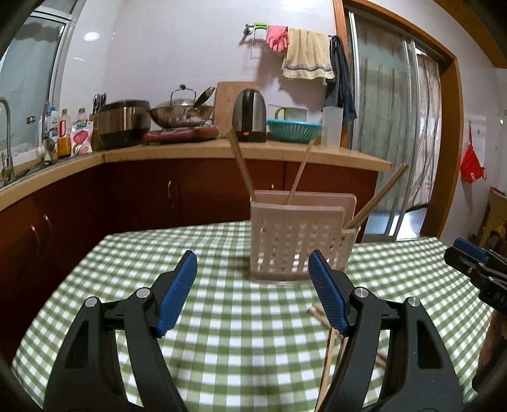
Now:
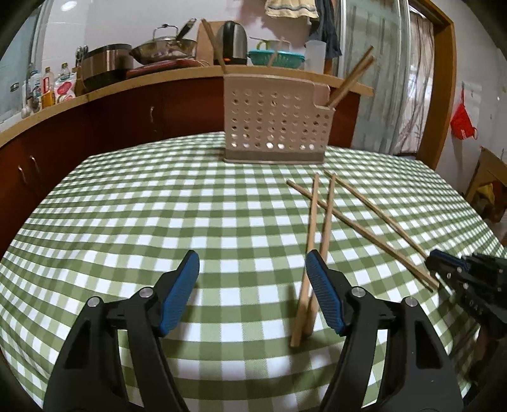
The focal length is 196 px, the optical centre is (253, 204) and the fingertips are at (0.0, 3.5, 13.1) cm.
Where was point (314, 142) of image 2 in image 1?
[337, 260]
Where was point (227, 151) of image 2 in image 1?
[252, 272]
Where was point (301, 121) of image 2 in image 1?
[327, 246]
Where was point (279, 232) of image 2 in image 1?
[297, 350]
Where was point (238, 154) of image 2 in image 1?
[263, 276]
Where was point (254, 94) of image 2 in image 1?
[282, 224]
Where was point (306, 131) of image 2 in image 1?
[331, 254]
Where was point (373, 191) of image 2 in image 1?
[390, 291]
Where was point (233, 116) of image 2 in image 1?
[261, 243]
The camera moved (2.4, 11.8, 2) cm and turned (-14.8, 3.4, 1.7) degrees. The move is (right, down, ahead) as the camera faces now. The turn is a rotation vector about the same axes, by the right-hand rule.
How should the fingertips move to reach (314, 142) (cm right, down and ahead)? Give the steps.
In image 1: (337, 260)
Lens distortion: too large to triangulate
Depth by eye ~ 31.1 cm
Right of the camera ~ 10.5 cm
Down from the camera ~ -10.7 cm
From the fingertips = (right, down, depth) - fingertips = (10.5, -10.7, 31.1) - (0.0, 3.5, 13.1) = (10.5, -14.2, 18.0) cm
Is that point where the fingertips would close? no
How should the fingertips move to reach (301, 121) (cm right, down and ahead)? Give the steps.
In image 1: (327, 246)
Lens distortion: too large to triangulate
Depth by eye ~ 28.4 cm
Right of the camera ~ 7.7 cm
Down from the camera ~ -13.2 cm
From the fingertips = (right, down, depth) - fingertips = (7.7, -13.2, 28.4) - (0.0, 3.5, 13.1) = (7.7, -16.7, 15.3) cm
Is that point where the fingertips would close? no
